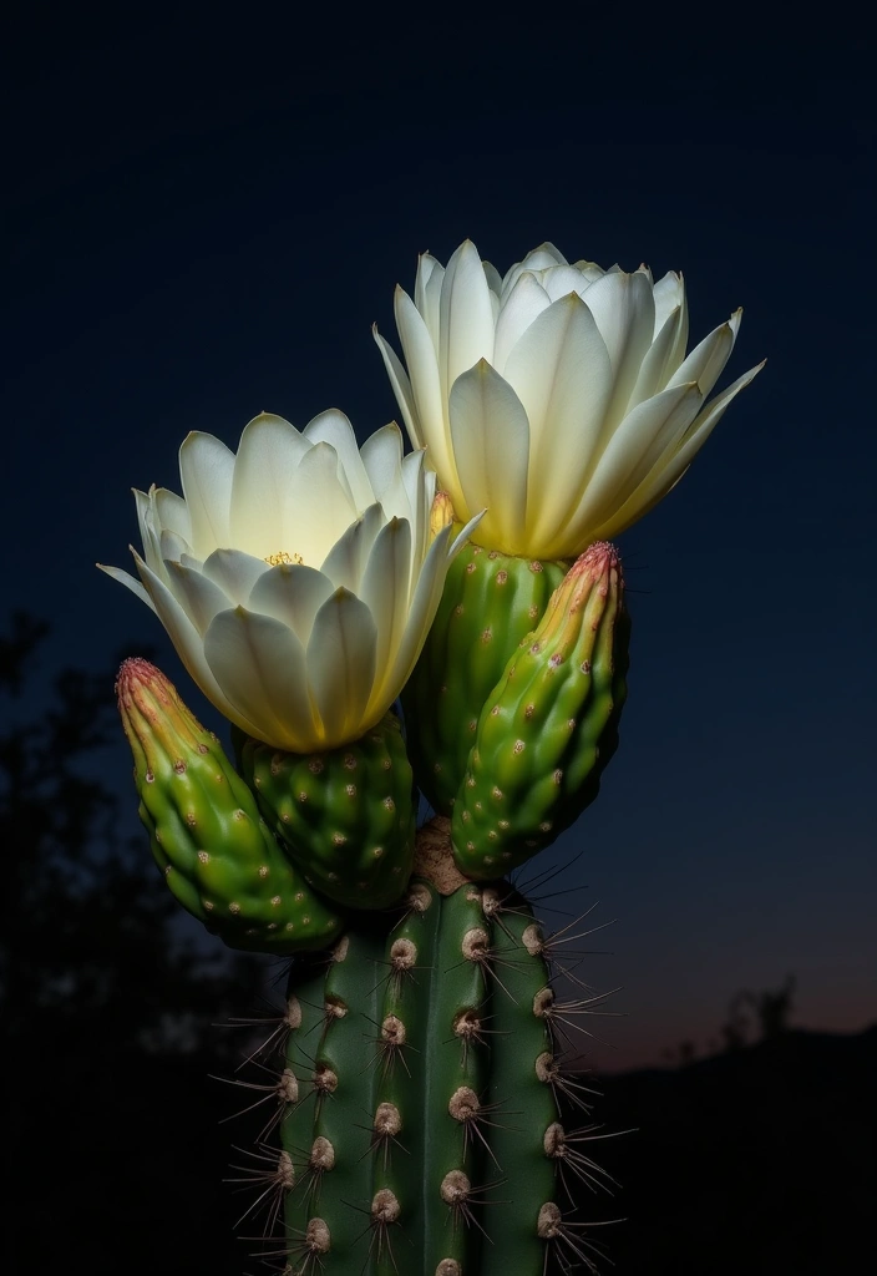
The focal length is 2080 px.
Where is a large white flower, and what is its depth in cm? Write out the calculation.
Pixel: (554, 393)
Opposite edges: (379, 343), (708, 431)
Size in pixels = √((708 - 379)² + (431 - 343)²) = 341 px
Physical size ≈ 10.6 cm
Distance from the camera = focal length · physical size / size in pixels = 2080 · 10.6 / 341 = 64.7 cm
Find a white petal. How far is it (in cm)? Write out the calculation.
Pixel: (559, 408)
Opposite edges: (535, 550), (567, 295)
Size in pixels = √((567 - 535)² + (550 - 295)²) = 257 px
Physical size ≈ 7.9 cm
Distance from the camera = focal length · physical size / size in pixels = 2080 · 7.9 / 257 = 63.9 cm
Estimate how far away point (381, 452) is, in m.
0.640
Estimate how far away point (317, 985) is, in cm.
66.9
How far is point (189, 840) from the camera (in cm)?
62.8
